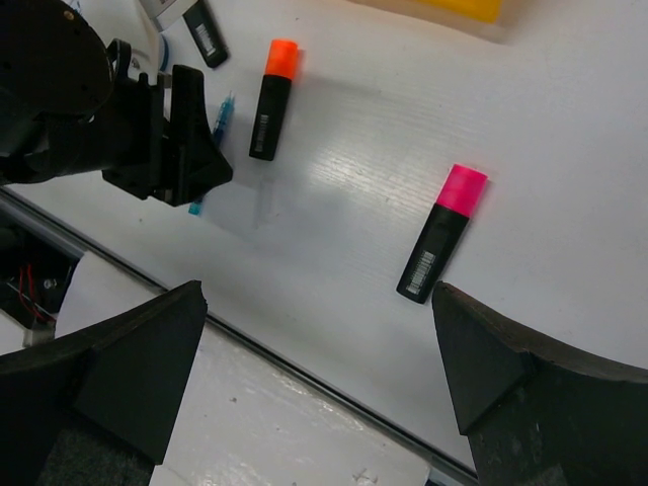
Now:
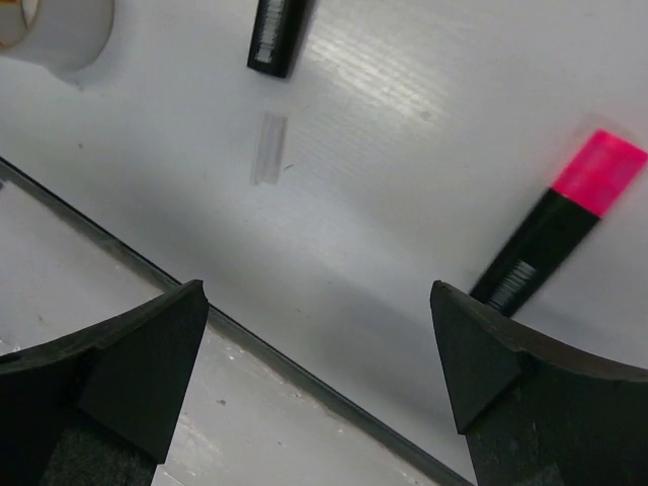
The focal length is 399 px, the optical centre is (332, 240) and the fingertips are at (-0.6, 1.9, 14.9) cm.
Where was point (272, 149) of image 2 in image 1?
[266, 204]
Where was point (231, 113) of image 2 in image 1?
[239, 185]
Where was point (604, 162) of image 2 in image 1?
[464, 183]
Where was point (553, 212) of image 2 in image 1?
[439, 217]
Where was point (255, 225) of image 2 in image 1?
[256, 255]
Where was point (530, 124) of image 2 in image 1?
[419, 168]
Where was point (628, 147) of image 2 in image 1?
[476, 173]
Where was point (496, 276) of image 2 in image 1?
[413, 264]
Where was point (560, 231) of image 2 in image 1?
[446, 229]
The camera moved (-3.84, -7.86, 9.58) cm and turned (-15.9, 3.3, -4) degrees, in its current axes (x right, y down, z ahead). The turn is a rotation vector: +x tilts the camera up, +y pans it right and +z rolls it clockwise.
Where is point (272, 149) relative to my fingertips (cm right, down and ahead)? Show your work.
Same point in image 1: (266, 204)
Lens distortion: small
With the camera's turn undone = (266, 204) rotated by (15.9, -3.3, 4) degrees = (244, 79)
Disparity in y = 79 - 149 = -70 px
Pixels from centre = 79 - 240 = -161 px
Depth = (focal length * move down - pixels from centre * move ahead) / disparity = (399 * (-7.86) - (-161) * 9.58) / (-70) = (-3136.14 - (-1542.38)) / (-70) = -1593.76 / (-70) = 22.8 cm
Right of the camera = (x - centre x) * depth / focal length = (272 - 332) * 22.8 / 399 = -3.4 cm
Down from the camera = (y - centre y) * depth / focal length = (149 - 240) * 22.8 / 399 = -5.2 cm
Offset = (right, down, depth) - fingertips = (-3.4, -5.2, 22.8) - (-0.6, 1.9, 14.9) = (-2.8, -7.1, 7.9) cm
Between the fingers? no
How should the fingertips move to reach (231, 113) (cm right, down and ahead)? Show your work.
Same point in image 1: (239, 185)
Lens distortion: small
With the camera's turn undone = (239, 185) rotated by (15.9, -3.3, 4) degrees = (214, 54)
Disparity in y = 54 - 113 = -59 px
Pixels from centre = 54 - 240 = -186 px
Depth = (focal length * move down - pixels from centre * move ahead) / disparity = (399 * (-7.86) - (-186) * 9.58) / (-59) = (-3136.14 - (-1781.88)) / (-59) = -1354.26 / (-59) = 23.0 cm
Right of the camera = (x - centre x) * depth / focal length = (231 - 332) * 23.0 / 399 = -5.8 cm
Down from the camera = (y - centre y) * depth / focal length = (113 - 240) * 23.0 / 399 = -7.3 cm
Offset = (right, down, depth) - fingertips = (-5.8, -7.3, 23.0) - (-0.6, 1.9, 14.9) = (-5.2, -9.2, 8.1) cm
Between the fingers? no
